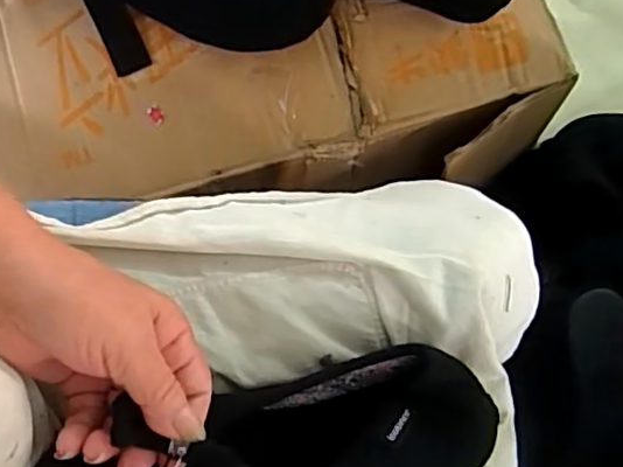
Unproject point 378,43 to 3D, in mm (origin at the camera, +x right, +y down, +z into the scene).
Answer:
(58, -163, 607)

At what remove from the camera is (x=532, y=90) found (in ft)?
2.04

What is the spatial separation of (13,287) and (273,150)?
0.33 m

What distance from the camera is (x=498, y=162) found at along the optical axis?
0.69 metres

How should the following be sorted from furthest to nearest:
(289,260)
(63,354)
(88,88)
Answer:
(88,88) → (289,260) → (63,354)

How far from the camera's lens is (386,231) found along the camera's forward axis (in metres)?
0.40

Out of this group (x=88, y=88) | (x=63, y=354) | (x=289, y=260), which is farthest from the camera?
(x=88, y=88)

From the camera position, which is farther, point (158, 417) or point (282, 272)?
point (282, 272)

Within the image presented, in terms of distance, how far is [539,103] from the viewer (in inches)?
25.02

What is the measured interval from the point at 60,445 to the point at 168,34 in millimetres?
393

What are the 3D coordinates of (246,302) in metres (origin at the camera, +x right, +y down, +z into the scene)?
(-0.037, 0.040, 0.385)

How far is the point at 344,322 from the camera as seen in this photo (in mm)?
384

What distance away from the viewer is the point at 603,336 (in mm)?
594

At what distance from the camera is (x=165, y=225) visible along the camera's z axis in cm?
39.2

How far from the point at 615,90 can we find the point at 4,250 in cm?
86.7

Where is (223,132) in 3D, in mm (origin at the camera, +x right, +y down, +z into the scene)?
(-76, -86, 594)

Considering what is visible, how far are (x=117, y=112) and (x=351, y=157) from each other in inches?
8.08

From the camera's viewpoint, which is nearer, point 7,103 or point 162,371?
point 162,371

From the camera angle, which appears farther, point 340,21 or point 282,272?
point 340,21

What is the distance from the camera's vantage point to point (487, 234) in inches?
16.44

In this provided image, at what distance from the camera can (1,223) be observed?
30.2 centimetres

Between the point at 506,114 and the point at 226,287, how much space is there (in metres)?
0.34
